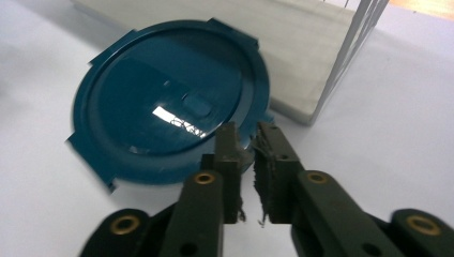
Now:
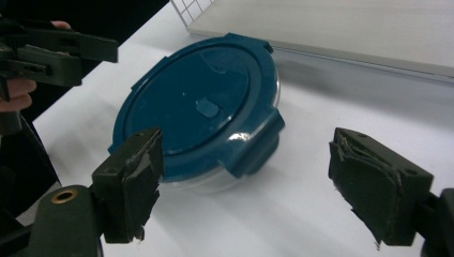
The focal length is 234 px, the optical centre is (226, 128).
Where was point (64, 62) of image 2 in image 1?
out of view
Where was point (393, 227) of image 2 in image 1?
on the gripper
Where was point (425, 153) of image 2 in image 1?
hidden
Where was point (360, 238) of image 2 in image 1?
hidden
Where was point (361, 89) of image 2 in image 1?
hidden
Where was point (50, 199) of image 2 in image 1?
on the gripper
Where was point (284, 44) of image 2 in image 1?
hidden
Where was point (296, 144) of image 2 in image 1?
hidden
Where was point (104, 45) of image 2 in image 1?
out of view
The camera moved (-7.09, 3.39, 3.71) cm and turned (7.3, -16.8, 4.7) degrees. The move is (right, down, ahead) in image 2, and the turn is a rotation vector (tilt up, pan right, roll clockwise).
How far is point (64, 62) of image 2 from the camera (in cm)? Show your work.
Same point in image 1: out of view, so can't triangulate
Depth by eye ≈ 16.7 cm
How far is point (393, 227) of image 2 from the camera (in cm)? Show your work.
Same point in image 1: it moves with the camera, so can't triangulate
Depth by eye ≈ 6.4 cm
